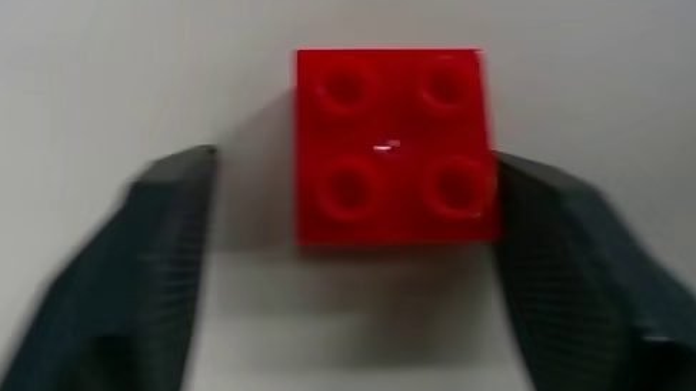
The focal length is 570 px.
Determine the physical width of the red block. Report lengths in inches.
1.2
